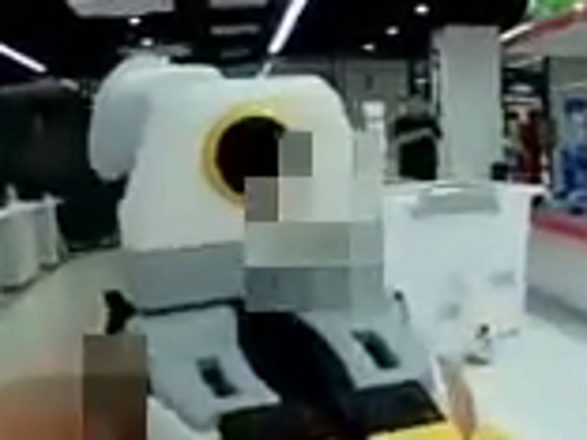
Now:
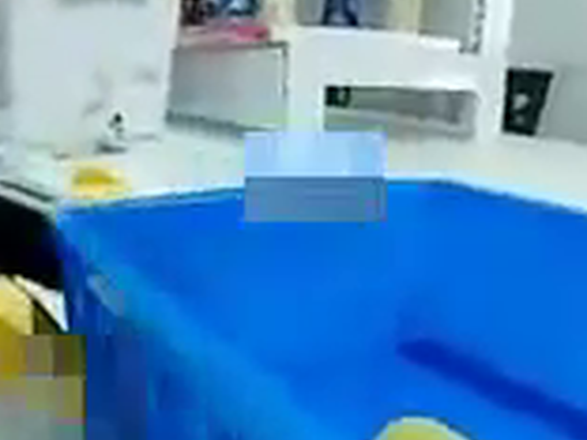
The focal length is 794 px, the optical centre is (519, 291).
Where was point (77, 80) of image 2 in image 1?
[437, 283]
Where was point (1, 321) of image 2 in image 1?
out of view
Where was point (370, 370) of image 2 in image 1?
out of view
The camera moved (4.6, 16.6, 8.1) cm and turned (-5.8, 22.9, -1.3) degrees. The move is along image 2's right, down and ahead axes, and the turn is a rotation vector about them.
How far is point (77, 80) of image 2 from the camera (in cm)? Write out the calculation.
Match in image 1: (437, 283)
Lens distortion: too large to triangulate
Estimated depth ~ 94.6 cm
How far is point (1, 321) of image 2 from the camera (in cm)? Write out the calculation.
Match in image 1: out of view, so can't triangulate
Estimated depth ~ 19.1 cm
